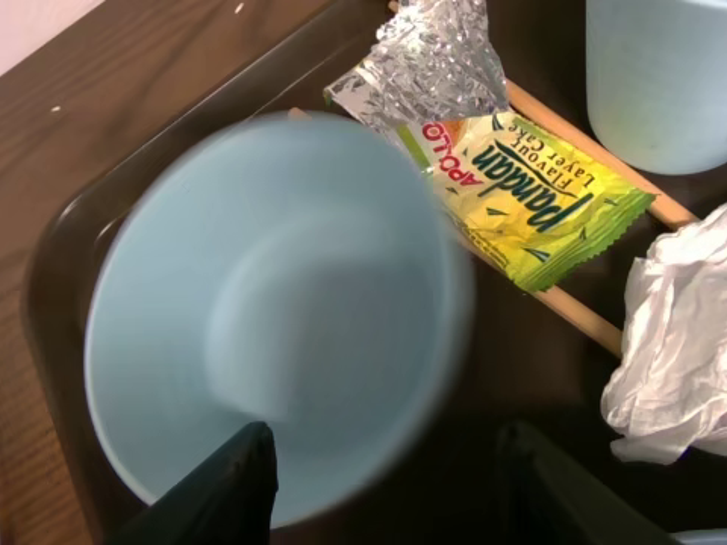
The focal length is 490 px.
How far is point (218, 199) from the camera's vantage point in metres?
0.179

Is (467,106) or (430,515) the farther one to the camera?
(467,106)

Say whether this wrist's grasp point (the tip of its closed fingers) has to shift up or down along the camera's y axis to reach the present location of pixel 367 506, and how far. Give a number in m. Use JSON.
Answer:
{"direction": "down", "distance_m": 0.043}

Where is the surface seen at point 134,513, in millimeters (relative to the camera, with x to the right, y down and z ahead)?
(-83, 88, 181)

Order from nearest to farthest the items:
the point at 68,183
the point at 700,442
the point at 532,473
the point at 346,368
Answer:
the point at 532,473 → the point at 700,442 → the point at 346,368 → the point at 68,183

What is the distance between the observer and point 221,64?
254 millimetres

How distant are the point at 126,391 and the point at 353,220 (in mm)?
95

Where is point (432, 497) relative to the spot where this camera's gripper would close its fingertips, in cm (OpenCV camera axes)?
(1.8, 3.8, 6.1)

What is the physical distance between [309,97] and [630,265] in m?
0.154

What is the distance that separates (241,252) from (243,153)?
0.135 ft

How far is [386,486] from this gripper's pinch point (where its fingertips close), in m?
0.076

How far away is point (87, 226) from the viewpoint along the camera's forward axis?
0.235 meters

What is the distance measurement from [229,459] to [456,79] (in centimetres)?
15.5

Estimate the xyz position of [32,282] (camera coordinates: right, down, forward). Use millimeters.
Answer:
(-145, 4, 222)

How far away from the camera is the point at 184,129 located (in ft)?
0.772

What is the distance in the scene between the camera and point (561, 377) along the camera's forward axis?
15.7 centimetres

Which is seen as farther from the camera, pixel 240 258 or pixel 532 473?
pixel 240 258

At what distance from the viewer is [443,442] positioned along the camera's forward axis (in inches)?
6.34

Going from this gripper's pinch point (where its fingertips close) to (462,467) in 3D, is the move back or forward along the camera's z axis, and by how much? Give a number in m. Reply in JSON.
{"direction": "forward", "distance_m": 0.062}

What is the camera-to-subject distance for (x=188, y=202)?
175 millimetres

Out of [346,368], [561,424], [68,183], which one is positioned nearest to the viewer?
[561,424]

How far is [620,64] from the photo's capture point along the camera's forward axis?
0.133 m

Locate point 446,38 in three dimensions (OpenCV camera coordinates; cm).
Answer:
(3.0, -8.5, 17.7)

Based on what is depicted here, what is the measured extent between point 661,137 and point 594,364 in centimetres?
7.4

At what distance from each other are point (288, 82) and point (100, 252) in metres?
0.117

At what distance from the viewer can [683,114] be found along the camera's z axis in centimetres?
13.2

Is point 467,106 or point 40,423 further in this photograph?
point 40,423
